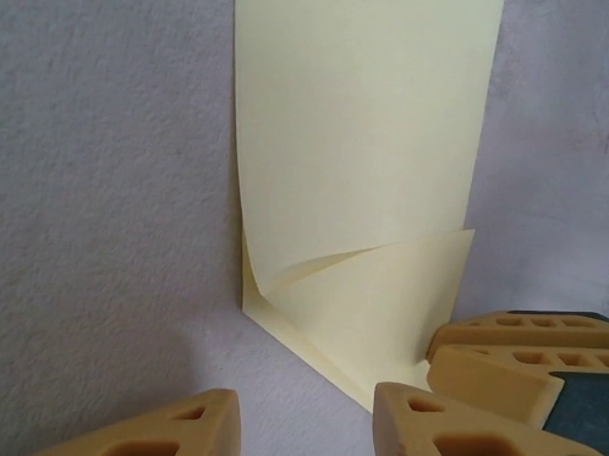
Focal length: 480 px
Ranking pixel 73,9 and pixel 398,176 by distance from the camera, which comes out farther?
Pixel 398,176
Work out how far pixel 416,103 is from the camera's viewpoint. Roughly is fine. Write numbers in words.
One hundred thirty millimetres
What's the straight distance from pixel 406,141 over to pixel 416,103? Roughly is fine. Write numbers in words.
Ten millimetres
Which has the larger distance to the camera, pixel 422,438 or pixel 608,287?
Pixel 608,287
